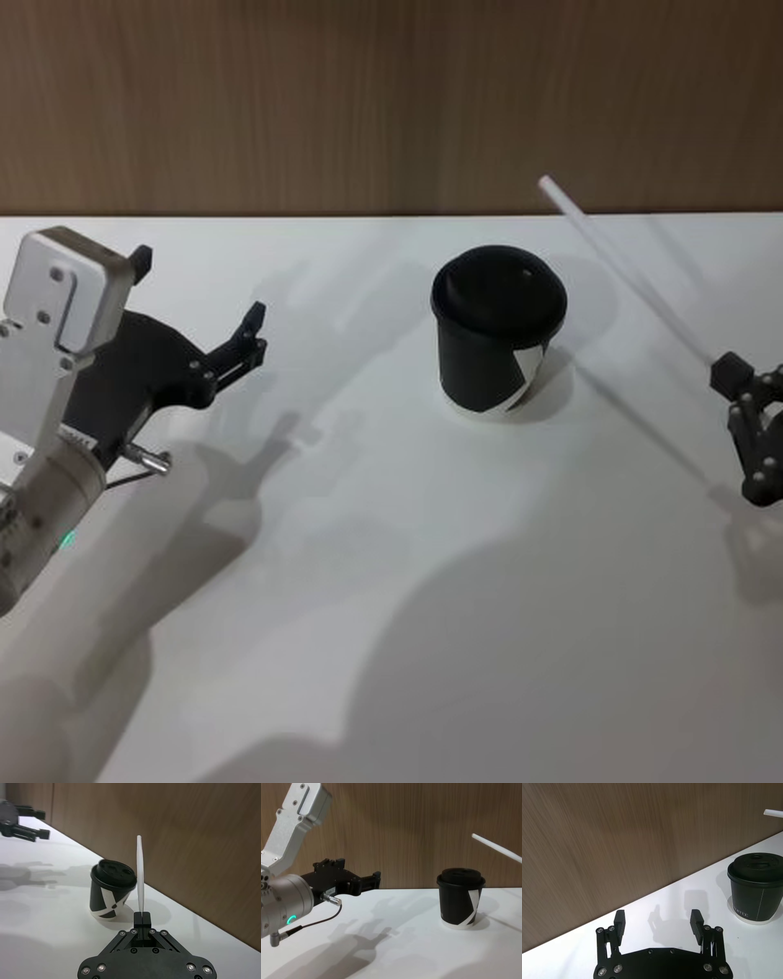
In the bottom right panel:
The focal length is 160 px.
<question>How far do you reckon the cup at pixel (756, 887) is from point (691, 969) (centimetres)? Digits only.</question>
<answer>17.7</answer>
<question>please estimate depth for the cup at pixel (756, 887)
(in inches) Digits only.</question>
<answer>9.1</answer>
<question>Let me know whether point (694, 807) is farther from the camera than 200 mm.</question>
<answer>yes</answer>
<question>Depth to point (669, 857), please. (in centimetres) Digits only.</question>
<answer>42.6</answer>
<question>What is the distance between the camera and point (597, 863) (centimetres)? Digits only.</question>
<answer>34.5</answer>
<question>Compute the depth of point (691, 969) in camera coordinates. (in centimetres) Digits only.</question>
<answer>11.5</answer>
